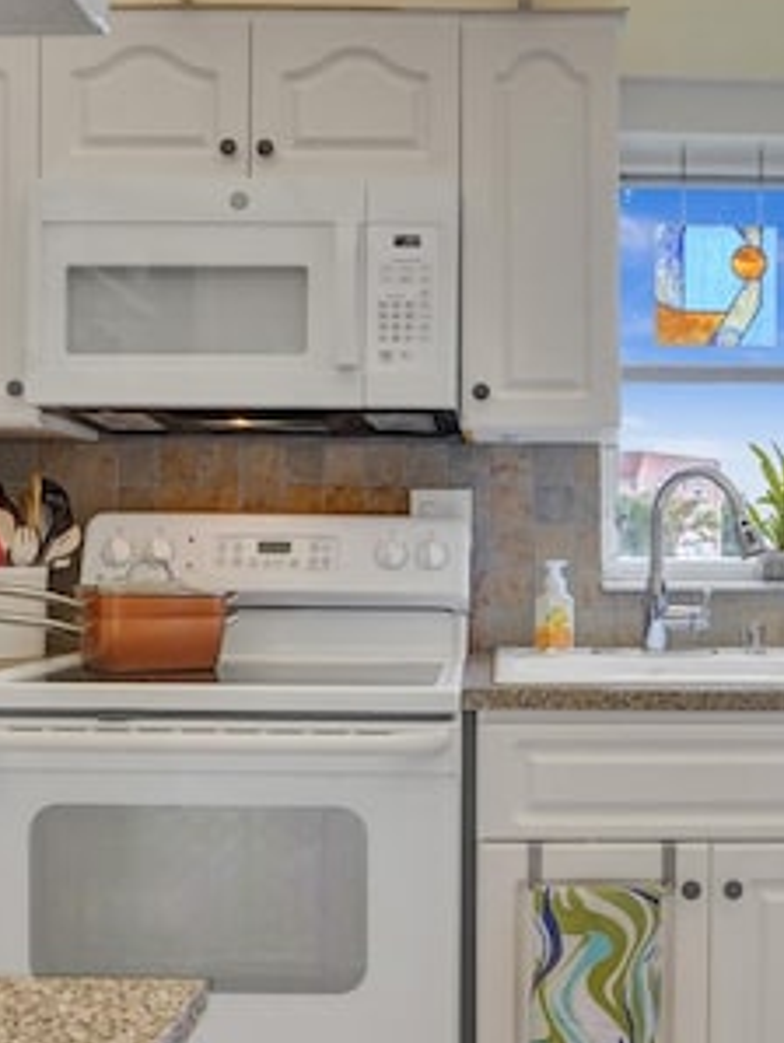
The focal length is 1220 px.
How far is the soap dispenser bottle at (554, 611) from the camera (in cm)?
235.9
